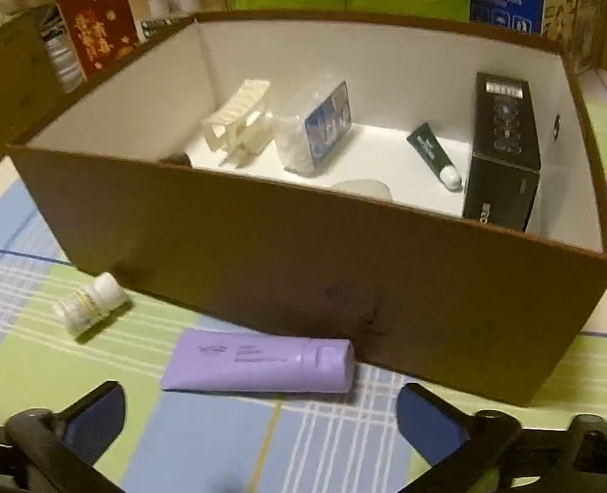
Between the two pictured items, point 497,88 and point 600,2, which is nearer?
point 497,88

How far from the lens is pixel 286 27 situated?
0.38 m

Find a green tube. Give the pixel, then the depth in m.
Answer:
(432,154), 0.365 m

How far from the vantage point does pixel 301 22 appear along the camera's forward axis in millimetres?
370

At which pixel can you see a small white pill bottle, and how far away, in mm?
(89, 307), 274 mm

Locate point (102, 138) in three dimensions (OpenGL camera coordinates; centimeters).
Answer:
(-15.8, 8.9, -33.0)

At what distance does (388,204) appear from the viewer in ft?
0.54

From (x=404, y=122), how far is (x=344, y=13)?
0.12m

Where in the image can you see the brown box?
[323,278]

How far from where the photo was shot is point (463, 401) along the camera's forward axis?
0.754 ft

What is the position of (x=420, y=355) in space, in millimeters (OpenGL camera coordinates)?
(61, -56, -225)

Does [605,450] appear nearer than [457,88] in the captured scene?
Yes

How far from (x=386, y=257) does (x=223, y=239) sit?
0.270 feet

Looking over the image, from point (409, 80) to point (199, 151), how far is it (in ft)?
0.68

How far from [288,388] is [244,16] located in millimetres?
332

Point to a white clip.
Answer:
(237, 124)

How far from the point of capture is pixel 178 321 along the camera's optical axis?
0.29 meters

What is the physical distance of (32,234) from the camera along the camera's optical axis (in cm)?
36.5

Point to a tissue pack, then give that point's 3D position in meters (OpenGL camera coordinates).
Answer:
(317, 127), at (0.012, 0.096, -0.358)

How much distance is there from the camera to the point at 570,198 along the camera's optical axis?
8.98 inches

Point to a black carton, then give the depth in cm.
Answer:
[504, 151], 25.1 cm

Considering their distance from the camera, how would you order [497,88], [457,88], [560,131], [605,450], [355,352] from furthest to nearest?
[457,88], [497,88], [560,131], [355,352], [605,450]

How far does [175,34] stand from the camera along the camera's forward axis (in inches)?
15.10
